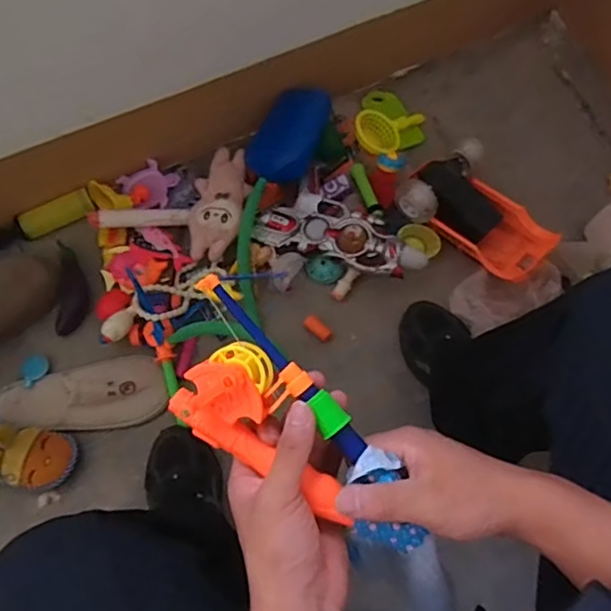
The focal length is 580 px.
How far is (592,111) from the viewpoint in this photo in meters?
1.040

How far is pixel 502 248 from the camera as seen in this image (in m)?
0.916

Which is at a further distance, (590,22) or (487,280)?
(590,22)

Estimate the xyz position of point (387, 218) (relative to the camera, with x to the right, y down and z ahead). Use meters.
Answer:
(0.134, -0.142, 0.943)

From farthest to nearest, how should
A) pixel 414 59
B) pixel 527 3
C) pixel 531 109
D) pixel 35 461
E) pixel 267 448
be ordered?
1. pixel 414 59
2. pixel 527 3
3. pixel 531 109
4. pixel 35 461
5. pixel 267 448

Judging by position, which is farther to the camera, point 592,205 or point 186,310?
point 592,205

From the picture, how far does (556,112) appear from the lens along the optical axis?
102.8 cm

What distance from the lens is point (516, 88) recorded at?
3.357 feet

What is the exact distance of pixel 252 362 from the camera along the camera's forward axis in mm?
362

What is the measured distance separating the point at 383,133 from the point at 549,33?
437mm

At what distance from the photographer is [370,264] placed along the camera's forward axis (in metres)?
0.888

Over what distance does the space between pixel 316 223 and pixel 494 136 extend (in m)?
0.376

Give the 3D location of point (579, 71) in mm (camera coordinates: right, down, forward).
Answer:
(496, -423, 1047)

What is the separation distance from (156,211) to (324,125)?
1.000ft

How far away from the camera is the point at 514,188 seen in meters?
1.003

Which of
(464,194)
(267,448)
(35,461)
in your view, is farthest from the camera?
(464,194)

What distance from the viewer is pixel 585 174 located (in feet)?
3.272

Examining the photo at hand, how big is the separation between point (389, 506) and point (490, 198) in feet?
2.262

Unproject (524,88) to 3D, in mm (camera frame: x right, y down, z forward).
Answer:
(388, -384, 1023)

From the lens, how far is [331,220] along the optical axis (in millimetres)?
912

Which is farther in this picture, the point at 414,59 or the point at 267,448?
the point at 414,59

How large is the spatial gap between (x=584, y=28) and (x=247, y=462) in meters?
1.075

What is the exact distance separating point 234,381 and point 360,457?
0.094 metres
